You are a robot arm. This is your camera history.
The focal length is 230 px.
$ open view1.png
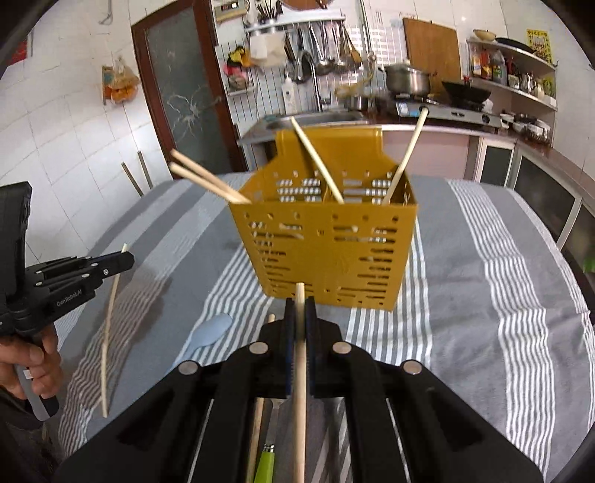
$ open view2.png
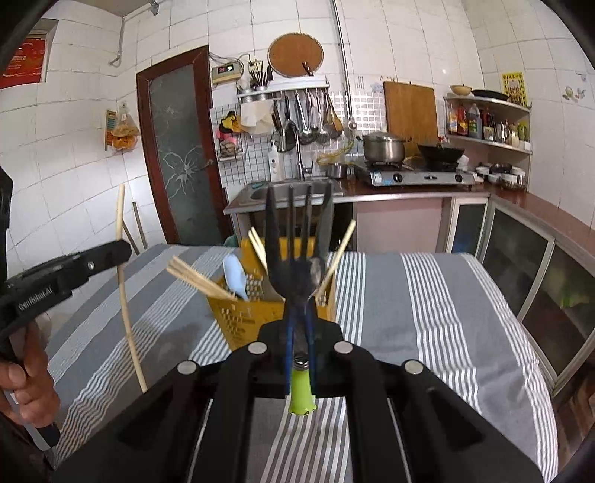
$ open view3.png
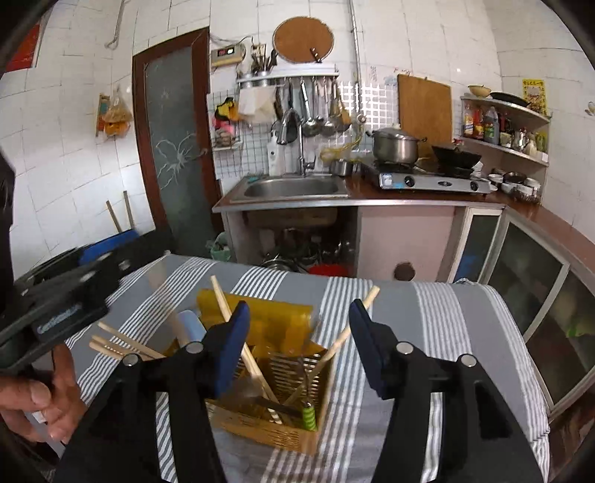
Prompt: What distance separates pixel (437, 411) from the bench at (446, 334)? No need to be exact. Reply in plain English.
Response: 140 mm

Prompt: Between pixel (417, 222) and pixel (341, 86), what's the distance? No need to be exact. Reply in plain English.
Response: Around 914 mm, point to point.

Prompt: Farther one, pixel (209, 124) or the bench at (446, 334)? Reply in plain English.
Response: I'd go with pixel (209, 124).

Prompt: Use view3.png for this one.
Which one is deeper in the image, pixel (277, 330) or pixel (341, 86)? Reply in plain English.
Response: That would be pixel (341, 86).

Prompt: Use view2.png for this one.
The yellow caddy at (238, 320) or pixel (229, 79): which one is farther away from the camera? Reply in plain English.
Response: Pixel (229, 79) is further.

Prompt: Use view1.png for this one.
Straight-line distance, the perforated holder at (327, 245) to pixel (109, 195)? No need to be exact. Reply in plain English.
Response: The distance is about 1673 mm.

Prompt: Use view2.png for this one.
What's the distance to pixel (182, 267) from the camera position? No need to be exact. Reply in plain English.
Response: It's roughly 239 mm from the lens.

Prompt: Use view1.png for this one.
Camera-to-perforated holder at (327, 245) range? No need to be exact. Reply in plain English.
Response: It's roughly 187 mm from the lens.

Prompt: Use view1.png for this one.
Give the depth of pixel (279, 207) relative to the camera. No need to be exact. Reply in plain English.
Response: Estimated at 174 mm.

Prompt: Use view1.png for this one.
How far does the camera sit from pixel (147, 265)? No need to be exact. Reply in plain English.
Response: The depth is 339 mm.

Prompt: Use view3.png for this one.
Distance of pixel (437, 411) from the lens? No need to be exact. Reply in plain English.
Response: Pixel (437, 411) sits about 190 mm away.

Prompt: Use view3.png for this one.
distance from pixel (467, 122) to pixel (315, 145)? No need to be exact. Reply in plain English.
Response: roughly 1136 mm

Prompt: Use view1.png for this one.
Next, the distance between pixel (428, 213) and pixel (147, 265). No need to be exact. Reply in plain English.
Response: approx 489 mm

